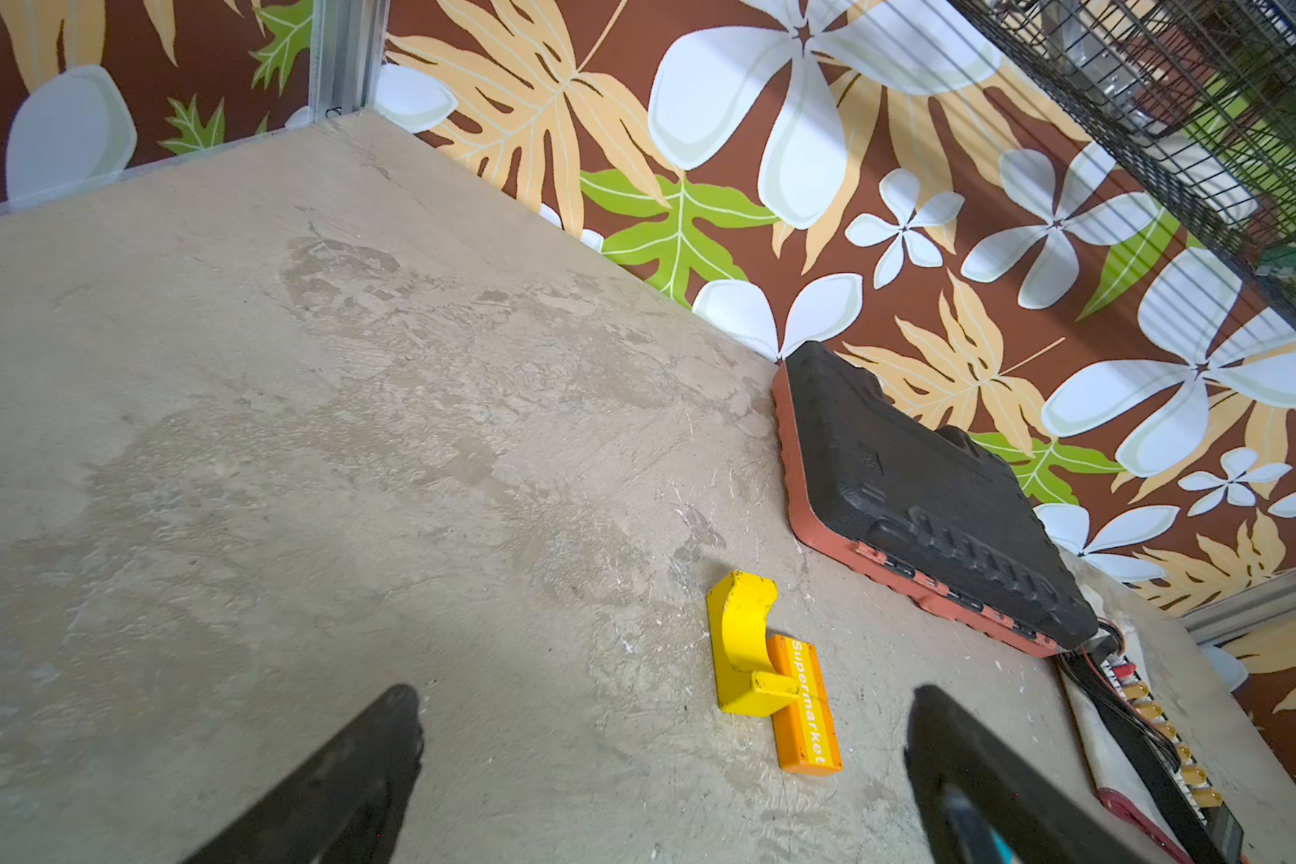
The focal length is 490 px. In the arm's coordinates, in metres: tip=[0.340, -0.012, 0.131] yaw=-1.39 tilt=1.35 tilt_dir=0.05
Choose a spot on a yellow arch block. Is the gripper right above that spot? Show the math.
Yellow arch block: pixel (741, 649)
Where the gripper would land: (481, 857)
Gap right in the image ≈ 0.108 m
Gap up in the image ≈ 0.085 m
Image right, in the arm's axes = (cos(yaw), sin(yaw)) = (cos(-1.39), sin(-1.39)) = (0.180, -0.984)
Image up, in the arm's axes = (-sin(yaw), cos(yaw)) = (0.984, 0.180)
Move = gap right × image right + gap up × image up = 0.108 × (0.180, -0.984) + 0.085 × (0.984, 0.180) = (0.103, -0.091) m
New position = tip + move = (0.340, -0.012) + (0.103, -0.091) = (0.443, -0.103) m
Distance to move = √(0.103² + (-0.091)²) = 0.137 m
Lined up (within 0.02 m)? 0.137 ≥ 0.02, so no
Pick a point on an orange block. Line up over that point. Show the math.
Orange block: pixel (805, 707)
Where the gripper would land: (481, 857)
Gap right in the image ≈ 0.142 m
Gap up in the image ≈ 0.064 m
Image right, in the arm's axes = (cos(yaw), sin(yaw)) = (cos(-1.39), sin(-1.39)) = (0.180, -0.984)
Image up, in the arm's axes = (-sin(yaw), cos(yaw)) = (0.984, 0.180)
Move = gap right × image right + gap up × image up = 0.142 × (0.180, -0.984) + 0.064 × (0.984, 0.180) = (0.089, -0.128) m
New position = tip + move = (0.340, -0.012) + (0.089, -0.128) = (0.429, -0.140) m
Distance to move = √(0.089² + (-0.128)²) = 0.156 m
Lined up already (within 0.02 m)? 0.156 ≥ 0.02, so no
